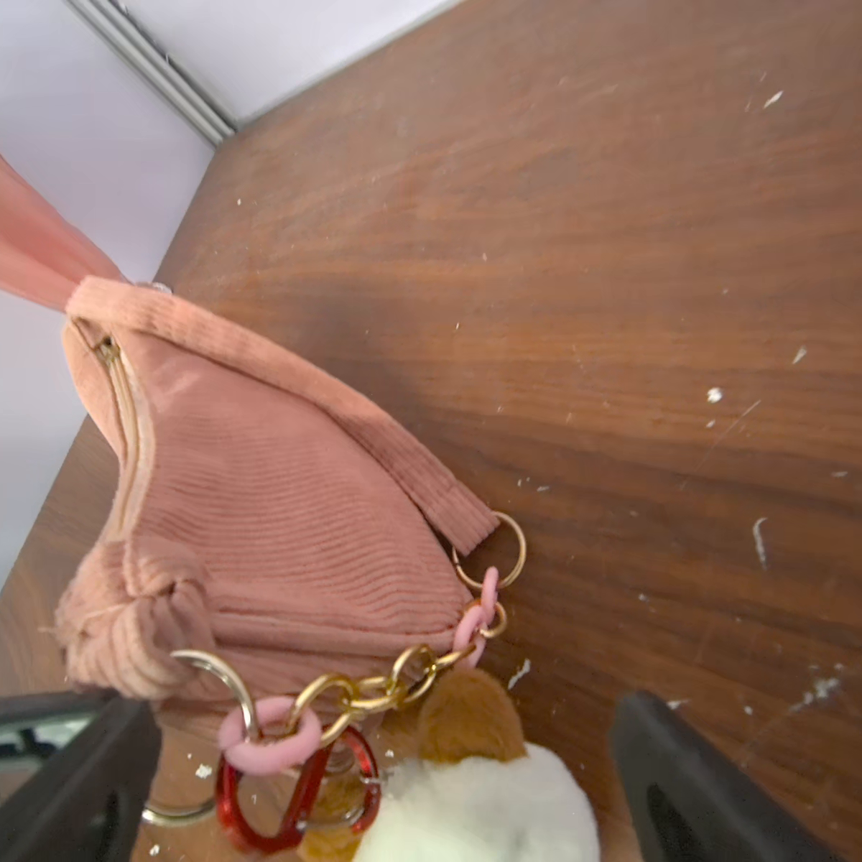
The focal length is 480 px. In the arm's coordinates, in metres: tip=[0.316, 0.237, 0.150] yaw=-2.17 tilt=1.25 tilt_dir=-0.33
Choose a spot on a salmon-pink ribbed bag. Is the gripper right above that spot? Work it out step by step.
Salmon-pink ribbed bag: at (269, 554)
Where the gripper would land: (582, 774)
Gap right in the image ≈ -0.054 m
Gap up in the image ≈ 0.052 m
Image right, in the arm's axes = (cos(yaw), sin(yaw)) = (cos(-2.17), sin(-2.17)) = (-0.564, -0.826)
Image up, in the arm's axes = (-sin(yaw), cos(yaw)) = (0.826, -0.564)
Move = gap right × image right + gap up × image up = -0.054 × (-0.564, -0.826) + 0.052 × (0.826, -0.564) = (0.073, 0.015) m
Target = tip + move = (0.316, 0.237) + (0.073, 0.015) = (0.389, 0.252) m
Length of the move = √(0.073² + 0.015²) = 0.075 m
Lined up (within 0.02 m)? 0.075 ≥ 0.02, so no
